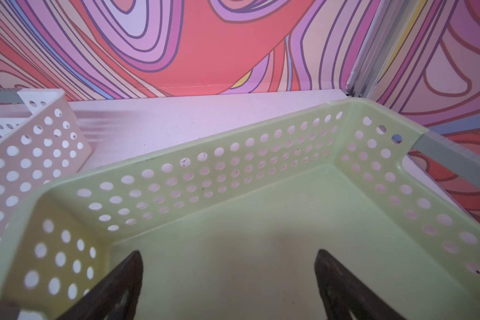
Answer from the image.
[request] Give me the side offset to the white basket at pixel (35,150), measured from the fingertips.
[reply] Roughly 0.189 meters left.
[request] Give the distance from the end effector fingertips to the pale green basket at pixel (228,207).
[reply] About 0.104 meters from the pale green basket at pixel (228,207).
[request] How far forward must the end effector still travel before its fingertips draw level with the white basket at pixel (35,150)?
[reply] About 0.107 meters along the axis.
[request] Tool frame: the white basket at pixel (35,150)'s up/down offset from the tool axis?
[reply] You need 0.010 meters up.
